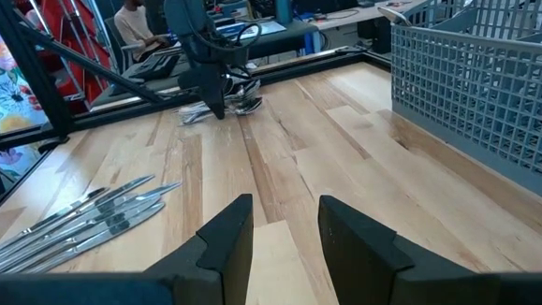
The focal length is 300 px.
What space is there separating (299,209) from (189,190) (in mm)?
154

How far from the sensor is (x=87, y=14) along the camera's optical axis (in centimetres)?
226.9

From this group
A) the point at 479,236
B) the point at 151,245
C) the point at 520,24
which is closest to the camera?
the point at 479,236

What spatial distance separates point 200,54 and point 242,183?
0.769 feet

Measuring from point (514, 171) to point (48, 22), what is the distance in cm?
234.4

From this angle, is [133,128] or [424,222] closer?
[424,222]

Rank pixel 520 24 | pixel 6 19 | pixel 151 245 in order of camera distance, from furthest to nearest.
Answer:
pixel 6 19 → pixel 520 24 → pixel 151 245

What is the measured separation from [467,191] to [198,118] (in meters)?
0.476

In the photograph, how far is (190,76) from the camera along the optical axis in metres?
0.497

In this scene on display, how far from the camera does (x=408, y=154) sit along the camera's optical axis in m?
0.380

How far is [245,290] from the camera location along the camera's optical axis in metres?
0.087

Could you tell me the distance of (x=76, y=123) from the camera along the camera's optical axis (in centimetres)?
67.5

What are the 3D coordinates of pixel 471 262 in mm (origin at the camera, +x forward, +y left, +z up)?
(239, -156, -86)

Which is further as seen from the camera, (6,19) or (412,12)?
(6,19)

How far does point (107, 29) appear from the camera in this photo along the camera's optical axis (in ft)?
8.246

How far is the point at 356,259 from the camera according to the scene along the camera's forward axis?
0.075 metres

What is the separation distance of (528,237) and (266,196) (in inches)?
9.44

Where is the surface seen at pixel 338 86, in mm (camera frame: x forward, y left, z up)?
(634, -138, 135)

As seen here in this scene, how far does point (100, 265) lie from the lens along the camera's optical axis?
302mm

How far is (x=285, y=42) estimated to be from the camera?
1042mm

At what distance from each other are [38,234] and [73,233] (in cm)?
5.1

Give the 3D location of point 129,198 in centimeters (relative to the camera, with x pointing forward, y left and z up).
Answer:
(40.0, 19.0, -6.2)

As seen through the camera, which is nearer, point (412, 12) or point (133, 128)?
point (412, 12)
